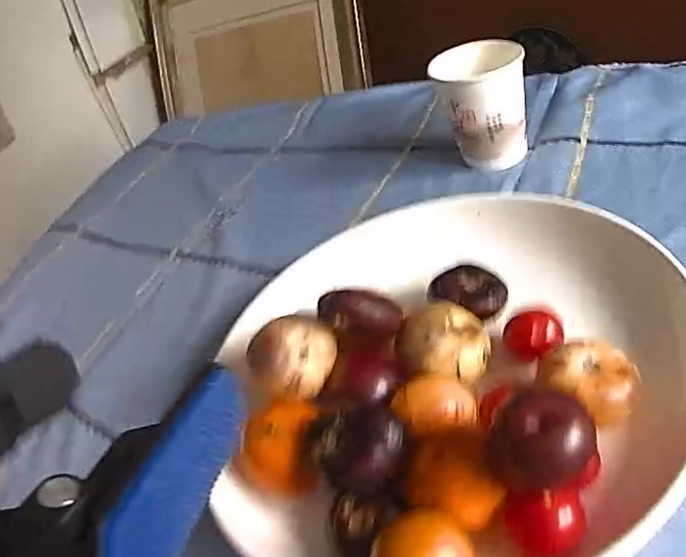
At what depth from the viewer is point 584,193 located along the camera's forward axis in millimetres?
387

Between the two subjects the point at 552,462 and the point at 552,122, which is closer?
the point at 552,462

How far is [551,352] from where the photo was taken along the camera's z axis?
0.254 metres

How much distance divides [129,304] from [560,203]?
33.8 cm

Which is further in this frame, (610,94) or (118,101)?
(118,101)

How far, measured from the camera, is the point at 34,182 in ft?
4.502

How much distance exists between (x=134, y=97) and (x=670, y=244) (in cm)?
158.5

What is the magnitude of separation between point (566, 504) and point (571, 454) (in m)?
0.026

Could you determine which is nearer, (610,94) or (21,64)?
(610,94)

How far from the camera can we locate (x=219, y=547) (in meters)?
0.280

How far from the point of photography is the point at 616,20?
103.8 cm

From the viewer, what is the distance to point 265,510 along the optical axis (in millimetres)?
269

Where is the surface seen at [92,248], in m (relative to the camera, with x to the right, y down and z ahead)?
(-0.251, -0.023, 0.560)

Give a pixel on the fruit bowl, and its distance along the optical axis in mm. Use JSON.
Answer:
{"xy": [676, 317], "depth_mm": 253}

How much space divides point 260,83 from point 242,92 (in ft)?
0.219

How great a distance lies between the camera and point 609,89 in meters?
0.456

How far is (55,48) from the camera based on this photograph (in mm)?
1354

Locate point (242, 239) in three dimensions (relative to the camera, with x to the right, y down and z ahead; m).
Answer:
(-0.083, -0.030, 0.487)
